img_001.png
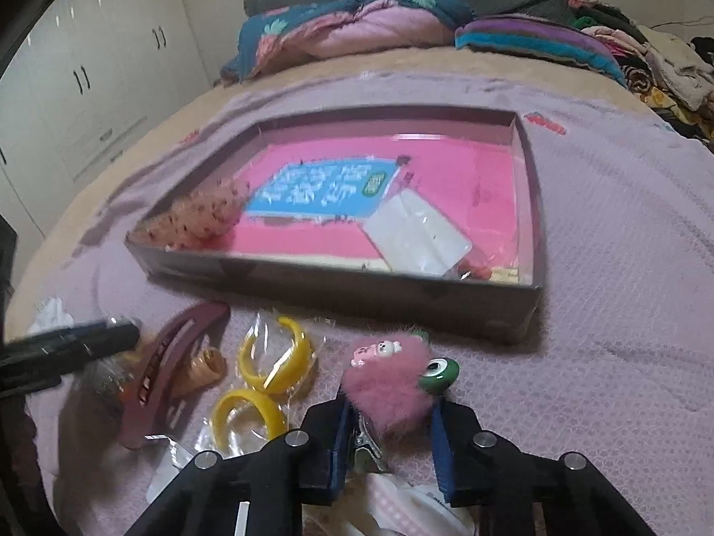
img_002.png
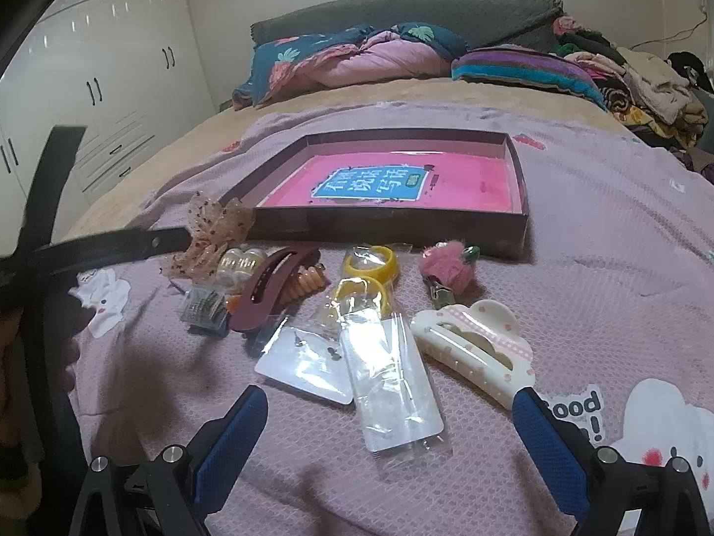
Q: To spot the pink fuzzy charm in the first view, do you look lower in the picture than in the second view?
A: Yes
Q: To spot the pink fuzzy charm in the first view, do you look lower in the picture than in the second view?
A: Yes
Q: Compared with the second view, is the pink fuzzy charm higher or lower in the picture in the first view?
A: Lower
